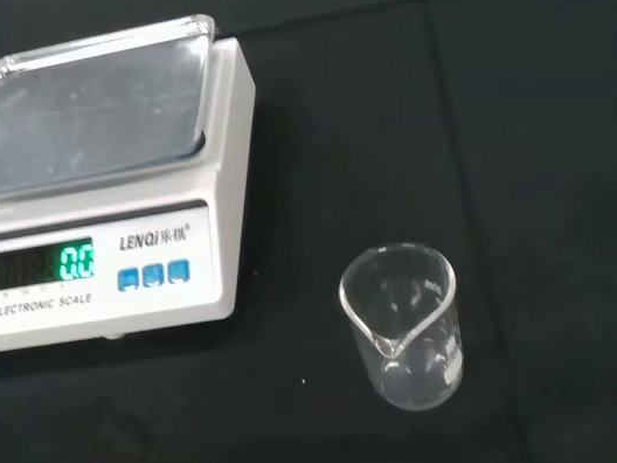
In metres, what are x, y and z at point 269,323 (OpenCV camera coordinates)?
(-0.023, 0.055, 0.425)

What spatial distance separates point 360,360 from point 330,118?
218 millimetres

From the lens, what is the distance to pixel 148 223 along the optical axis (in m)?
0.441

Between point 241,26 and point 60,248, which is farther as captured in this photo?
point 241,26

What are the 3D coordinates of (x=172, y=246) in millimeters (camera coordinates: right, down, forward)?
(-82, 9, 433)

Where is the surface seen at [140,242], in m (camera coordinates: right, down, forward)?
(-0.102, 0.007, 0.438)

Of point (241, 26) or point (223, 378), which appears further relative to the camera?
point (241, 26)

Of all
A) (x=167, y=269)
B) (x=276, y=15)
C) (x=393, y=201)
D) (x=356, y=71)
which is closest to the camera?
(x=167, y=269)

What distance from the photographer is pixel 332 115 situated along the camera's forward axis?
545 millimetres

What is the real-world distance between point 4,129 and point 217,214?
0.607ft

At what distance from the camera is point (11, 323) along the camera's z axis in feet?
1.452

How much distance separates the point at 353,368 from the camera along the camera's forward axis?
0.391 m

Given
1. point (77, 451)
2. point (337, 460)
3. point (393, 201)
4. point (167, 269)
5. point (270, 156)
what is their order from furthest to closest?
point (270, 156)
point (393, 201)
point (167, 269)
point (77, 451)
point (337, 460)

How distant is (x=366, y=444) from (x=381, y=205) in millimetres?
167

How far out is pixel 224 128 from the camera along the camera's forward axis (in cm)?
48.3

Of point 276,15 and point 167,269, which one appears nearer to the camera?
point 167,269

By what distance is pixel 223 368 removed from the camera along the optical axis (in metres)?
0.410

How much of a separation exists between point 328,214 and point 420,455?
0.178m

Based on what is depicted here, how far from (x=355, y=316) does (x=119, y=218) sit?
0.639 feet

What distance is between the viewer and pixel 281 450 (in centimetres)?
36.8

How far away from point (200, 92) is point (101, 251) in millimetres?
126

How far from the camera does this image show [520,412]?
35.4 cm

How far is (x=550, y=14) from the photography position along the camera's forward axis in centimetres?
56.8
